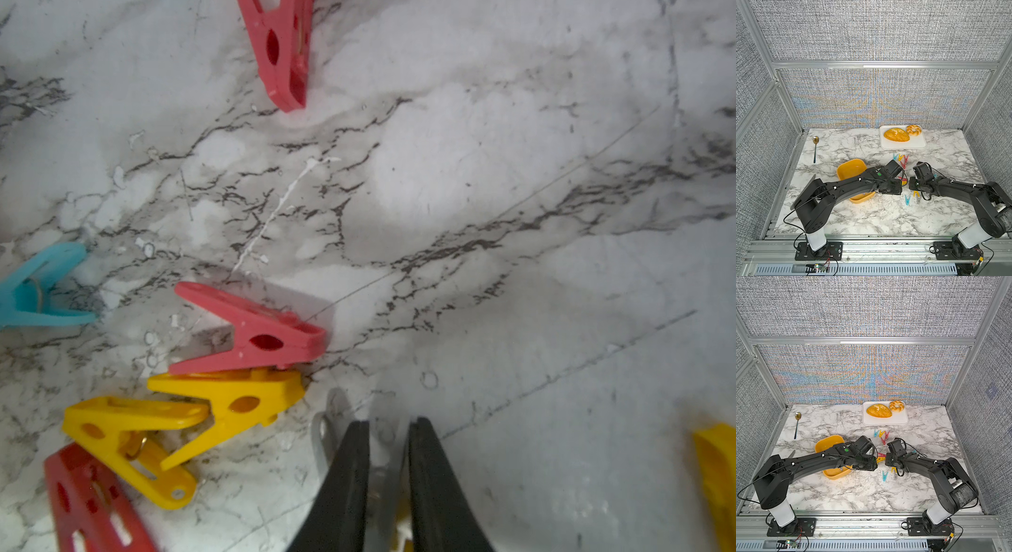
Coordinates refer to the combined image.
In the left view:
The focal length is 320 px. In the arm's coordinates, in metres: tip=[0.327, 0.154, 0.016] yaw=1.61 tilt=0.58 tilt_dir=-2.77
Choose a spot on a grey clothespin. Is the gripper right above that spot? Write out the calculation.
Grey clothespin: at (387, 456)
Where the gripper would land: (395, 431)
Error right in the image: about -0.002 m
Error up in the image: about -0.007 m
Image right, in the arm's axes = (cos(yaw), sin(yaw)) = (cos(1.61), sin(1.61)) = (-0.039, 0.999)
Image up, in the arm's axes = (-sin(yaw), cos(yaw)) = (-0.999, -0.039)
Move = error right * image right + error up * image up = -0.002 * (-0.039, 0.999) + (-0.007) * (-0.999, -0.039) = (0.007, -0.002) m
New position = tip + move = (0.327, 0.154) + (0.007, -0.002) = (0.334, 0.152) m
Distance to move = sqrt(0.007^2 + (-0.002)^2) = 0.007 m
Lined up (within 0.02 m)? 0.007 < 0.02, so yes
